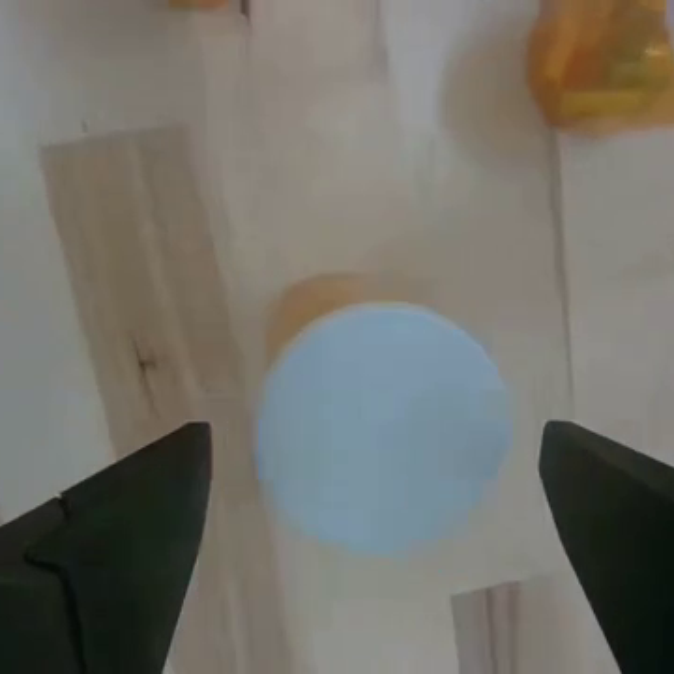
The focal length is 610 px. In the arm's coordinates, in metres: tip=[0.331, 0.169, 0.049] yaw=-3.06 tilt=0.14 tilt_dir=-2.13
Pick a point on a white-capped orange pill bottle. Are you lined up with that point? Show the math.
White-capped orange pill bottle: at (379, 429)
Spot straight below the gripper: (379, 443)
Error right in the picture ≈ -0.001 m
Error up in the picture ≈ 0.005 m
Picture right, in the arm's axes = (cos(yaw), sin(yaw)) = (cos(-3.06), sin(-3.06)) = (-0.997, -0.082)
Picture up, in the arm's axes = (-sin(yaw), cos(yaw)) = (0.082, -0.997)
Move = error right · picture right + error up · picture up = -0.001 · (-0.997, -0.082) + 0.005 · (0.082, -0.997) = (0.001, -0.005) m
Goal = tip + move = (0.331, 0.169) + (0.001, -0.005) = (0.332, 0.164) m
Distance to move = √(0.001² + (-0.005)²) = 0.005 m
Lined up (within 0.02 m)? 0.005 < 0.02, so yes
